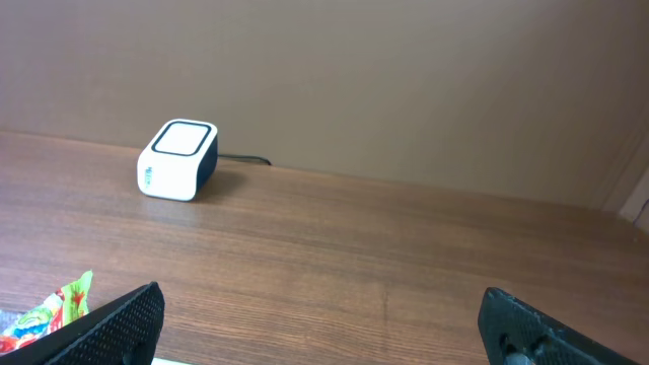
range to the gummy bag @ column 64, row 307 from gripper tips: 27.8 centimetres
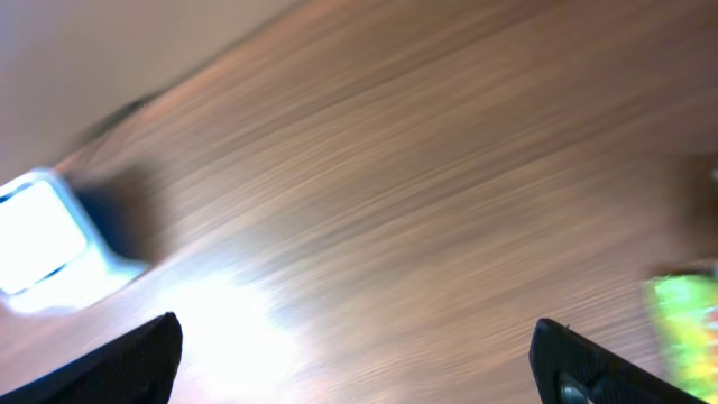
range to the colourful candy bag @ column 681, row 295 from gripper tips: 30.1 centimetres
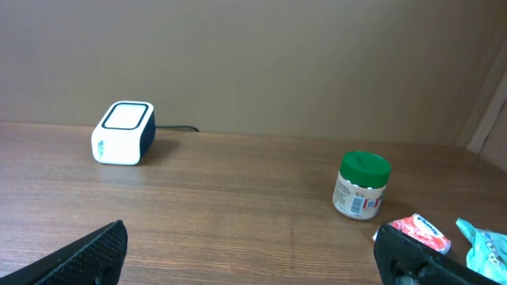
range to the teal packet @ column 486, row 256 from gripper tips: 35.3 centimetres
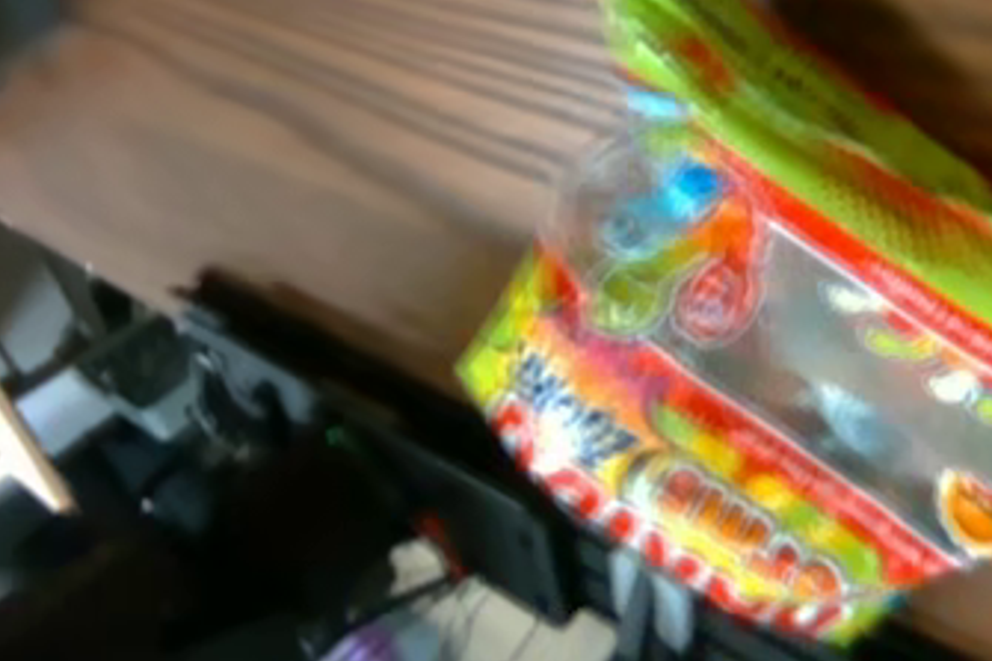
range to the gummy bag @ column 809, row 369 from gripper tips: 11.5 centimetres
